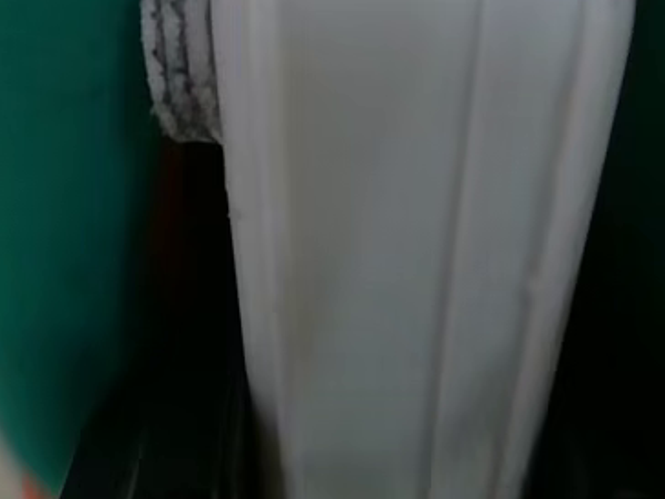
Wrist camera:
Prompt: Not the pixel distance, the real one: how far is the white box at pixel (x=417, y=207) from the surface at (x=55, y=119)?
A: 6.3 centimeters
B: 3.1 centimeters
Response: B: 3.1 centimeters

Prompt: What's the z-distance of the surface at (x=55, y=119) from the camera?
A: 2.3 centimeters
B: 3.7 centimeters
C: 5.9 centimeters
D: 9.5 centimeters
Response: C: 5.9 centimeters

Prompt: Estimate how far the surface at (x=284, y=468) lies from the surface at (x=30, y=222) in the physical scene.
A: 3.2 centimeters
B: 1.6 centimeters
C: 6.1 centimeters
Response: A: 3.2 centimeters

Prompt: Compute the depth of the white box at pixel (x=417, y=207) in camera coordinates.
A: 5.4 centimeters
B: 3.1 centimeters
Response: A: 5.4 centimeters

